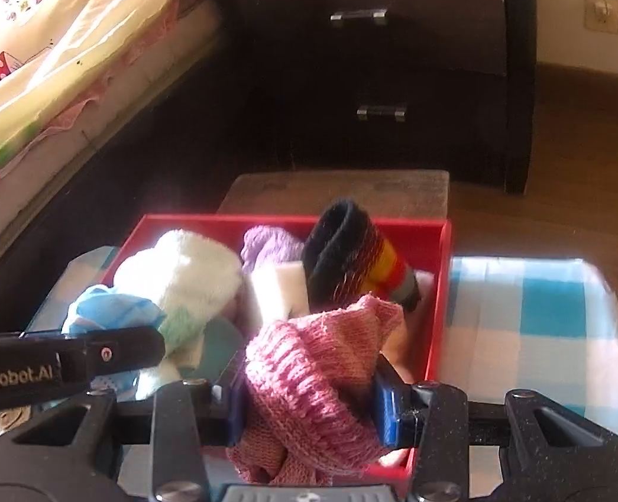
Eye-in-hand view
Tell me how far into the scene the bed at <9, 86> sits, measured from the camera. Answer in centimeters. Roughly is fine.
I'd say 49 centimeters.

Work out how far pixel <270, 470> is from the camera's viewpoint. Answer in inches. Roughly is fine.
Estimated at 4 inches.

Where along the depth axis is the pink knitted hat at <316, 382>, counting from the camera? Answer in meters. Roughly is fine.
Around 0.10 meters.

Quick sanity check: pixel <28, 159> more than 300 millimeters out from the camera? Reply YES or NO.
YES

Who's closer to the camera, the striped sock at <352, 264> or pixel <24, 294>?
Looks like the striped sock at <352, 264>.

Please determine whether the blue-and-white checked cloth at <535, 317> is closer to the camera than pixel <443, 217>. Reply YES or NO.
YES

